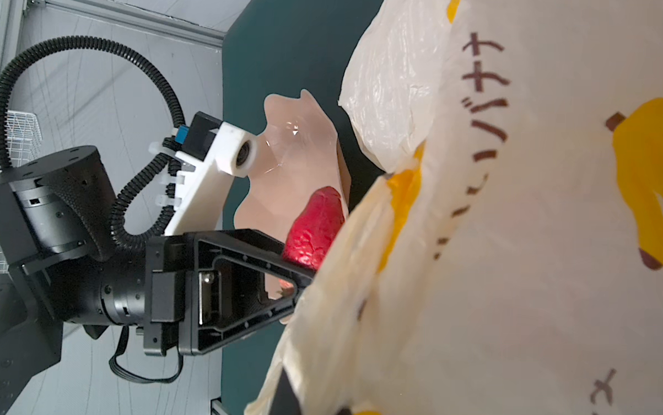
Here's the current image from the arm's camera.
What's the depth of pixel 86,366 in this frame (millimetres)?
641 mm.

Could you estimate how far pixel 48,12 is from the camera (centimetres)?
63.6 cm.

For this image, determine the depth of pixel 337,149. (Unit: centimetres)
44.3 cm.

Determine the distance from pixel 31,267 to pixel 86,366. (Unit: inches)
19.5 in.

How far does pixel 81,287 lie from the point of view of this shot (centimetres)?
26.7 cm.

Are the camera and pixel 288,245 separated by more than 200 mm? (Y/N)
Y.

